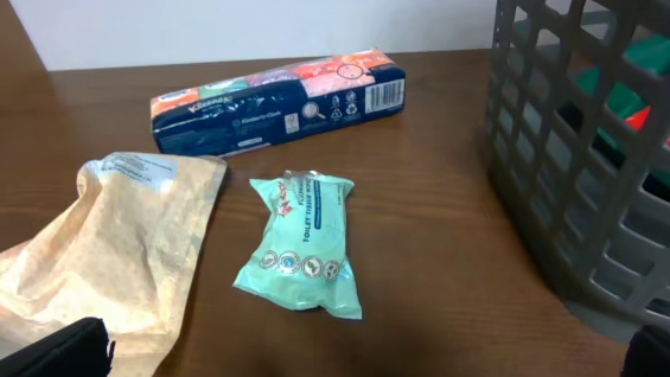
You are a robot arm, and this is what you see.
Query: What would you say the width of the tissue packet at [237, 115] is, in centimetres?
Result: The tissue packet at [237, 115]: about 7.6 cm.
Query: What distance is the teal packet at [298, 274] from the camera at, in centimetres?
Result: Estimated at 24.7 cm.
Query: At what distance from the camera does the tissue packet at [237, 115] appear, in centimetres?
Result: About 38.4 cm from the camera.
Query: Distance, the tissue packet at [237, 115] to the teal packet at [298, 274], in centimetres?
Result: 20.0 cm
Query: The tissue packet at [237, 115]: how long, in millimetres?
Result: 266 mm end to end.
